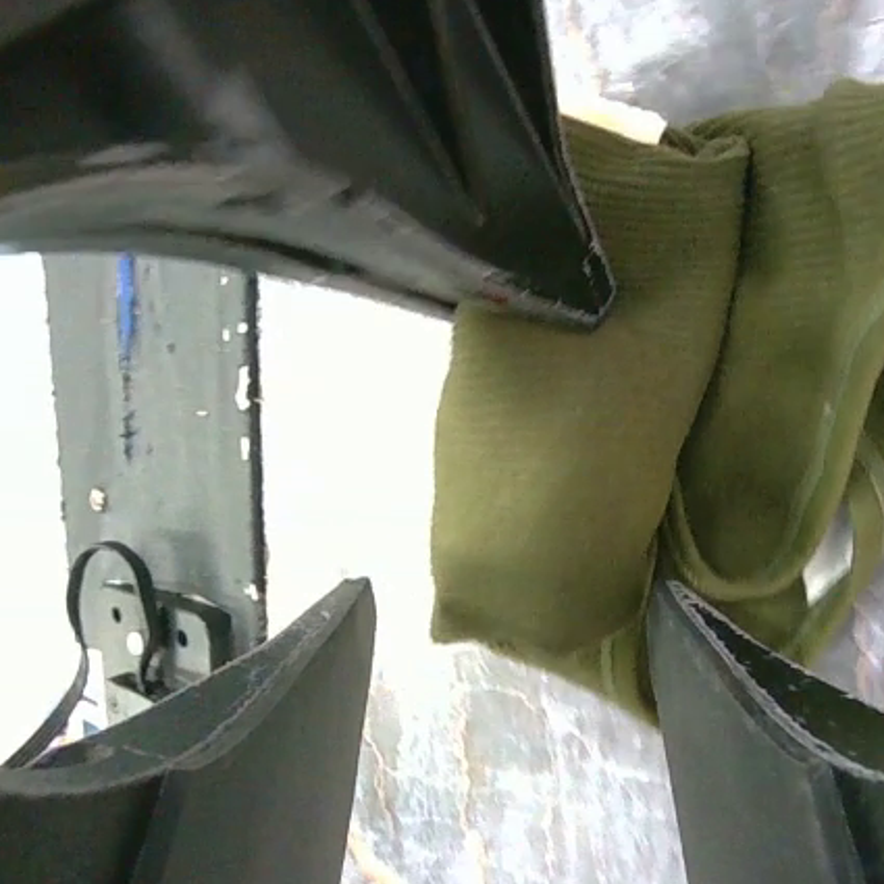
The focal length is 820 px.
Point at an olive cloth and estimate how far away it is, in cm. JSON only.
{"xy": [754, 425], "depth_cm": 15.0}
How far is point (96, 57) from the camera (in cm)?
7.0
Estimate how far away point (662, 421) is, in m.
0.144
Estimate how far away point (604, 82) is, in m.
0.170
